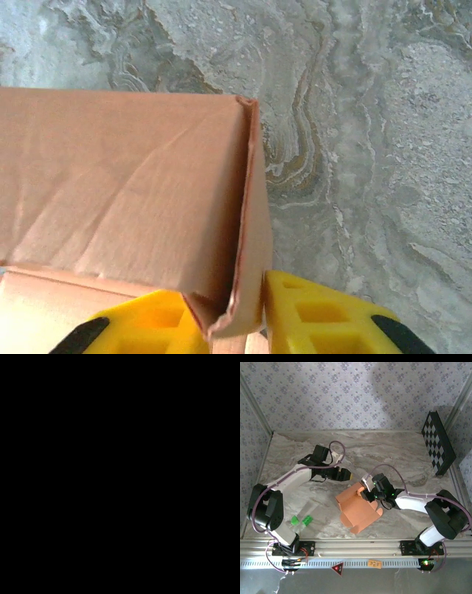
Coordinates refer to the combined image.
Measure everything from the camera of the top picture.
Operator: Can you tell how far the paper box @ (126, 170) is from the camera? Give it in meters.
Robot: 0.054
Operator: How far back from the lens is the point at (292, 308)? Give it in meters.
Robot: 0.067
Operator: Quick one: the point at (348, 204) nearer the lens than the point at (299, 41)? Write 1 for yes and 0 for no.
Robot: 1
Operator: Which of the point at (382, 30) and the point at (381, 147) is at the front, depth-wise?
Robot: point at (381, 147)
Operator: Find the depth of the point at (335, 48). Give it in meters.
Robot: 0.184
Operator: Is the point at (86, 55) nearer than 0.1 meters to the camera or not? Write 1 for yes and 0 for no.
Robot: 0
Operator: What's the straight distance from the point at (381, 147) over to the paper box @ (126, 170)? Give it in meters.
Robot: 0.143
